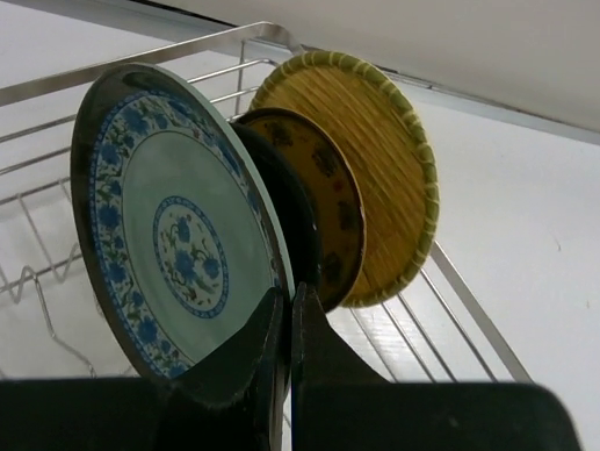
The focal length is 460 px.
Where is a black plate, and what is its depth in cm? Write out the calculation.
Location: (293, 205)
Endpoints: (260, 136), (319, 287)
Apparent size = √((319 - 260)² + (287 - 136)²) = 162 px
Actual size ≈ 9.2 cm
Depth = focal length × actual size / apparent size = 460 × 9.2 / 162 = 26.1 cm
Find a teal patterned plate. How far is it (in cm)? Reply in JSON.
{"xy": [180, 248], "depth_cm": 19.4}
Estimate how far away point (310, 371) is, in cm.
8.0
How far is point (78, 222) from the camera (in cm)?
22.0
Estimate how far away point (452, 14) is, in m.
0.47
